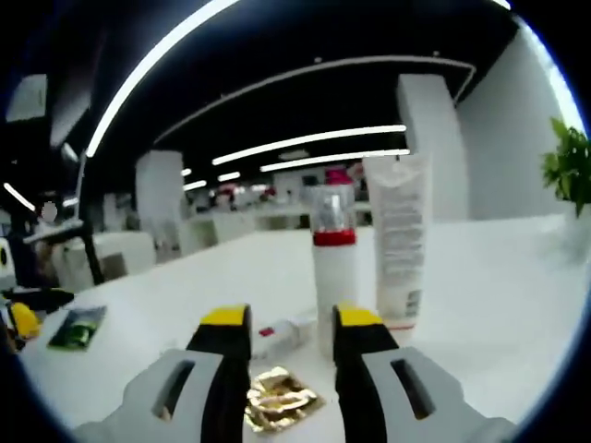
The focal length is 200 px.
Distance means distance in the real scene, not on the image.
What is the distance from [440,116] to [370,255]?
2.642 meters

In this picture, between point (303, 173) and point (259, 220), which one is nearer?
point (259, 220)

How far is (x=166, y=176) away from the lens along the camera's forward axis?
4.004 meters

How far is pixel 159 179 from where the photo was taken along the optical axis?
3.838 meters

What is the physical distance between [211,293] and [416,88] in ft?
10.153

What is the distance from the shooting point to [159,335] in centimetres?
19.9

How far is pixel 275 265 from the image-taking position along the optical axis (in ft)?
1.664

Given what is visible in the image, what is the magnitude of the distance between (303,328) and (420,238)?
7.20 inches

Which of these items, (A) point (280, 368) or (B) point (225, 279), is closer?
(A) point (280, 368)

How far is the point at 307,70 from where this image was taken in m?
2.030

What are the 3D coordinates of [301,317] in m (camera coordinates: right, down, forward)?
(0.012, 0.138, 0.258)

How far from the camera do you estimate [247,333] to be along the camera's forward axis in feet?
0.266

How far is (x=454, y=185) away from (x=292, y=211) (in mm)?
2293

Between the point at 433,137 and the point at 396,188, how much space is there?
2.706 metres

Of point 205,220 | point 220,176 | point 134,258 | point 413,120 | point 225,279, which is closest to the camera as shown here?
point 225,279

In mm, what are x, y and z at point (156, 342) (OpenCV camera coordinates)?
(-189, 168, 181)

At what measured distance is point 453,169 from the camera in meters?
1.863

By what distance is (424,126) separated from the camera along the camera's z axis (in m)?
1.938

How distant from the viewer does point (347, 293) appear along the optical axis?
0.513ft

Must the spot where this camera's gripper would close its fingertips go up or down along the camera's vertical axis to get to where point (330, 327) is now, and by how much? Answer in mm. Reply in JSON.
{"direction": "down", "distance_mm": 43}

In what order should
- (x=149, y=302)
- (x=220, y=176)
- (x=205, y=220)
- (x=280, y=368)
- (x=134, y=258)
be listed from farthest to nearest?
(x=220, y=176) → (x=205, y=220) → (x=134, y=258) → (x=149, y=302) → (x=280, y=368)

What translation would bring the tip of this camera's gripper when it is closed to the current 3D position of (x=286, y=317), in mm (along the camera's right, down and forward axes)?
(-21, 85, 135)

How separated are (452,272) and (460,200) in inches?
98.50

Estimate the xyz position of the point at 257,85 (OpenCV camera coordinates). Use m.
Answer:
(-0.518, -1.946, 2.286)

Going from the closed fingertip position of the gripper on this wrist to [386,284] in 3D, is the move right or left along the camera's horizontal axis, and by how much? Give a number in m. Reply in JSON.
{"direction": "right", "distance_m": 0.068}

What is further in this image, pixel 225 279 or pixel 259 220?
pixel 259 220

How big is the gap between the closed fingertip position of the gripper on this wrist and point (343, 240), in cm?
5.6
